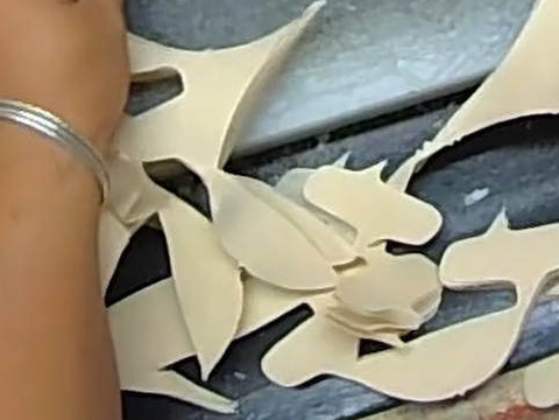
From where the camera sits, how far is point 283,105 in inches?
17.91

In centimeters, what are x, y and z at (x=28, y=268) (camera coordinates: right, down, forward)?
(-9.8, 2.4, 38.6)

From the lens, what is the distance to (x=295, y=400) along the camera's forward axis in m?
0.456

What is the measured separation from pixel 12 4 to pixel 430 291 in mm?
225

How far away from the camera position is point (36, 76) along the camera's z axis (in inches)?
15.57

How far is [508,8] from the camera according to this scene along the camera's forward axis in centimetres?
44.1

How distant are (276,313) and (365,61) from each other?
0.435 ft

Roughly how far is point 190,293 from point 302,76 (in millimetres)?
119

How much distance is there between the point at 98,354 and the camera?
16.01 inches

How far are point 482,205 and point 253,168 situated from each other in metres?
0.122

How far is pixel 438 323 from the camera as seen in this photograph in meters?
0.455

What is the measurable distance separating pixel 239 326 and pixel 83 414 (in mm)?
99

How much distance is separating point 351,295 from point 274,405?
0.078 metres

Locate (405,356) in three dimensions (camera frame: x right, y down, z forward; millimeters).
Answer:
(62, 72, 441)

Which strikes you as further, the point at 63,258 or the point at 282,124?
the point at 282,124

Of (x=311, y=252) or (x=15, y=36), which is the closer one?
(x=15, y=36)

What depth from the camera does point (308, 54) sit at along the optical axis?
454mm

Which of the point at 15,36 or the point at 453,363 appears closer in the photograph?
the point at 15,36

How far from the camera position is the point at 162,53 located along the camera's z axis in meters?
0.449

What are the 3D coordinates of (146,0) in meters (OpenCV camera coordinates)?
(-0.062, -0.100, 0.462)

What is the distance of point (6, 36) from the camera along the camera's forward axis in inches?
15.48
